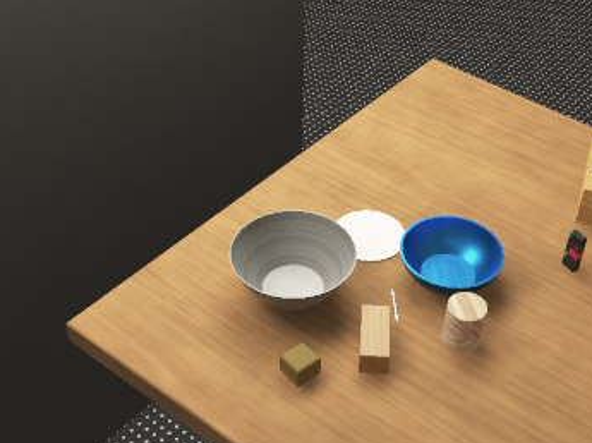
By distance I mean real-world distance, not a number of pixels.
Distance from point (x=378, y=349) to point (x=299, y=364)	8.1 centimetres
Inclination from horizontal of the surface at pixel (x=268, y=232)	60°
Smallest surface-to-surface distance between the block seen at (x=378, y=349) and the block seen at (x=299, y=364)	3.9 centimetres
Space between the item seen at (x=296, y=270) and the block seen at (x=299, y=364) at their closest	4.0 centimetres
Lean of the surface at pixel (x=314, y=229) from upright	29°
